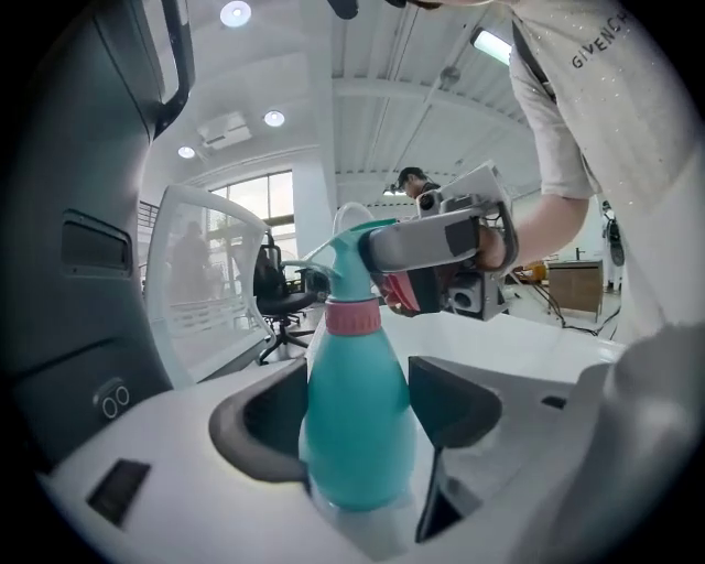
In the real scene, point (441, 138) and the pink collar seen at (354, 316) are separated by 135 in, point to point.
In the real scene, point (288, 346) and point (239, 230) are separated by 50 in, point to point.
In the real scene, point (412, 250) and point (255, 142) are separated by 228 in, point to point.
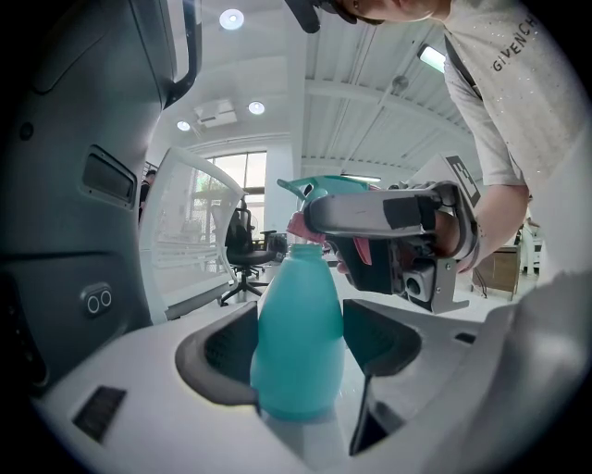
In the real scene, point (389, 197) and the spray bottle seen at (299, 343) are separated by 5 in, point to point.
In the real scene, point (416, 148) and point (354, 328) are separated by 163 in, point to point.
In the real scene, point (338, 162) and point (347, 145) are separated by 22 in, point to point.
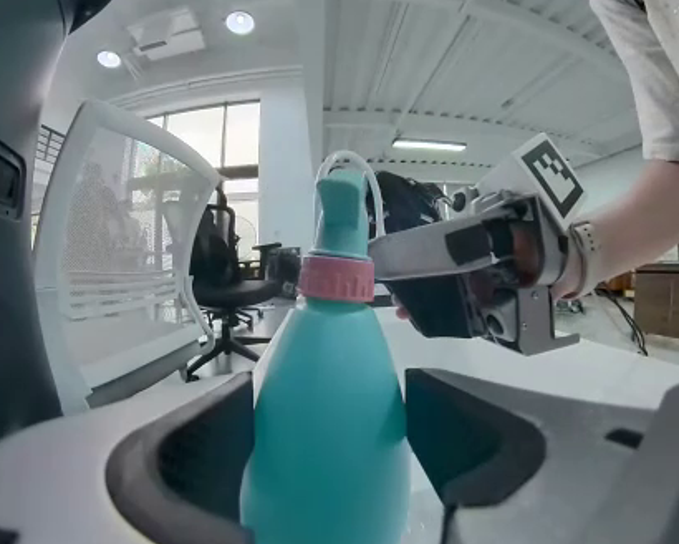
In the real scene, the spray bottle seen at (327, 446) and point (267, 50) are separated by 216 in, point to point.
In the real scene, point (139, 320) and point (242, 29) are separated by 203 in, point to point.
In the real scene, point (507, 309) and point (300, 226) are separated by 184 in, point to point.
